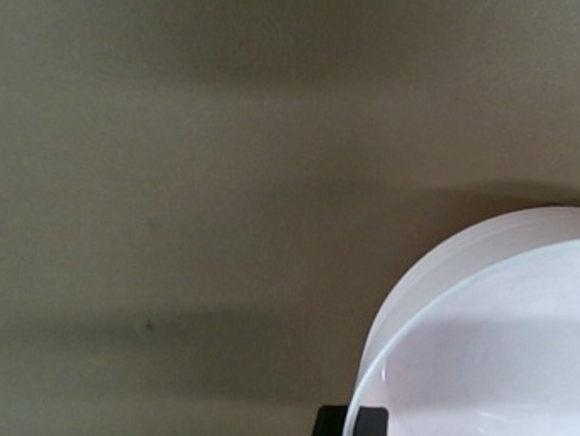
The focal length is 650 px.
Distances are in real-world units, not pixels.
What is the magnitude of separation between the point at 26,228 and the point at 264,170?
67 mm

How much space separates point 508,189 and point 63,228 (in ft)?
0.39

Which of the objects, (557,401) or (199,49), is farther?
(557,401)

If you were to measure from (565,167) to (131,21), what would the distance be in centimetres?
11.3

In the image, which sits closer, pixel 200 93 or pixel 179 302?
pixel 200 93

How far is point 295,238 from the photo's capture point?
0.18 metres

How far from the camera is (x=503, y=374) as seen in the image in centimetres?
18.8

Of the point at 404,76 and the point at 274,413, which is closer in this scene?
the point at 404,76

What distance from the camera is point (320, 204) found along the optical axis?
17.4cm

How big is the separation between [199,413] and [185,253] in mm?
55

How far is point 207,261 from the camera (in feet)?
0.61

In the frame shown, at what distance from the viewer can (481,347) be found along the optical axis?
0.18 meters

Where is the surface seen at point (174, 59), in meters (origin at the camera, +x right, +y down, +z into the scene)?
(-0.028, -0.038, 0.163)

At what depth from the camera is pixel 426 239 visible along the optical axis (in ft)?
0.57

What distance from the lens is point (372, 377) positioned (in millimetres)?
137

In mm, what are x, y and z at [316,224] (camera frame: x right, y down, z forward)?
(8, 2, 177)

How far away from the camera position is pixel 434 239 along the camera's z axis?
0.17 m

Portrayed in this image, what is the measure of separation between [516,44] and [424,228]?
0.05m

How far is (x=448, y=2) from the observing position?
0.15 m

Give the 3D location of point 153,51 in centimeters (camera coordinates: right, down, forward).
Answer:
(-3.2, -4.0, 16.3)
